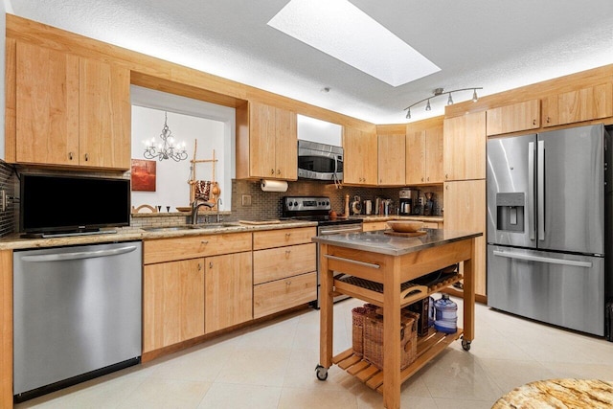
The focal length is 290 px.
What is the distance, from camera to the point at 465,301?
7.49 feet

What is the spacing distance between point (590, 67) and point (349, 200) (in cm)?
299

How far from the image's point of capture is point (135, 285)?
2.02 metres

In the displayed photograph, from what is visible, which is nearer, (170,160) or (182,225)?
(182,225)

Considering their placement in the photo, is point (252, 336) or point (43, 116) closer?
point (43, 116)

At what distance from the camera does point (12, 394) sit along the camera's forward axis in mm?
1627

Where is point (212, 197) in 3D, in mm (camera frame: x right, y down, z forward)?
(-1076, -76, 3258)

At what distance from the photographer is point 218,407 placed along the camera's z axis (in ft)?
5.45

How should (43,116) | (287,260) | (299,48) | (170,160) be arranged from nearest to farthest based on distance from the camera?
(43,116) < (299,48) < (287,260) < (170,160)

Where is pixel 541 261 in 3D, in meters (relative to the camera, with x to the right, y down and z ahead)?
(2.29, 0.55, 2.78)

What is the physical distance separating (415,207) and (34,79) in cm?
455

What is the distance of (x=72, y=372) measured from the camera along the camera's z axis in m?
1.80

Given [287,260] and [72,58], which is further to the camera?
[287,260]

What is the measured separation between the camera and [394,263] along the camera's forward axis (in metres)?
1.52

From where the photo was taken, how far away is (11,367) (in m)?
1.62

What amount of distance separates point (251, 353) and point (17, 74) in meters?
2.53

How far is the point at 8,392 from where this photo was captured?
1.61m

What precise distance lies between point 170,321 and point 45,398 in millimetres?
767

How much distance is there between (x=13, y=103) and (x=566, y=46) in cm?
420

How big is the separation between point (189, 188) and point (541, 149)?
5.05 metres

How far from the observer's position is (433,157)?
13.5 ft

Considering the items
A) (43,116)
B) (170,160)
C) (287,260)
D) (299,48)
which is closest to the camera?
(43,116)

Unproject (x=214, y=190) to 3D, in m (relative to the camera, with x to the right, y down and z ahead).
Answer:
(-1.03, -0.16, 3.17)
